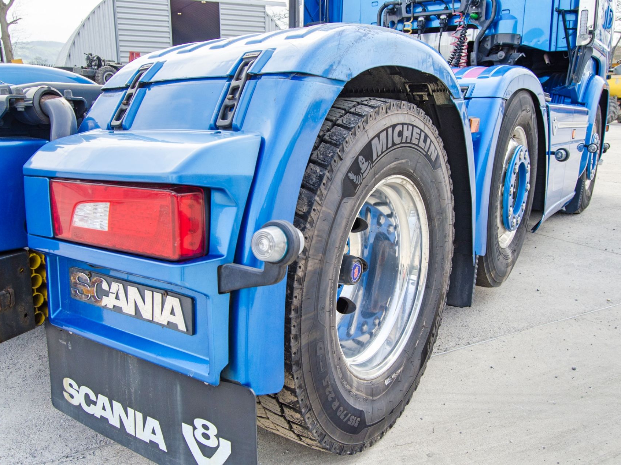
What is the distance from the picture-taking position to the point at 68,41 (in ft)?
59.9

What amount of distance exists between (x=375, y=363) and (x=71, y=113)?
1.33 meters

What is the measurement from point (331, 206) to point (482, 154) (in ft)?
4.71

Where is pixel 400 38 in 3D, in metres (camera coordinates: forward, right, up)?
(1.64, 0.30, 0.64)

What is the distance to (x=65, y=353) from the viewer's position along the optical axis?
1518mm

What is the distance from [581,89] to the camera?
4.45 m

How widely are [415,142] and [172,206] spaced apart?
0.95 m

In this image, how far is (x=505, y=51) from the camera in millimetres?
3786

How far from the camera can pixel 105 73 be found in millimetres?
9817

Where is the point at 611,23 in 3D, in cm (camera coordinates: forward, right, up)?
(468, 285, 198)

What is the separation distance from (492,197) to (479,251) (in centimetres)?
41

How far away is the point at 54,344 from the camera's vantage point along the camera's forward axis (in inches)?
60.4

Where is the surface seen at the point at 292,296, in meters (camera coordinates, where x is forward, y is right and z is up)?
(1.29, -0.05, -0.17)

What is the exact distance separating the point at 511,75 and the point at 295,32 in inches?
67.6

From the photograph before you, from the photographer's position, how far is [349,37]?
143cm

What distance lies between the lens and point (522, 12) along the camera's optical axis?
363cm

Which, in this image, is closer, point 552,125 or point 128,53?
point 552,125

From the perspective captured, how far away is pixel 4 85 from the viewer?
71.7 inches

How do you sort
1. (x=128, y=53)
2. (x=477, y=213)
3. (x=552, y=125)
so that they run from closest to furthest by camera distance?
(x=477, y=213) < (x=552, y=125) < (x=128, y=53)

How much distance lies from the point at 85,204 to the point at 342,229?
0.67 metres

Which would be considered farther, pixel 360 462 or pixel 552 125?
pixel 552 125

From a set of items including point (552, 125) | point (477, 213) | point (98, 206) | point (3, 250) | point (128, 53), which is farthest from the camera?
point (128, 53)

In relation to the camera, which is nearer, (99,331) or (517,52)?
(99,331)
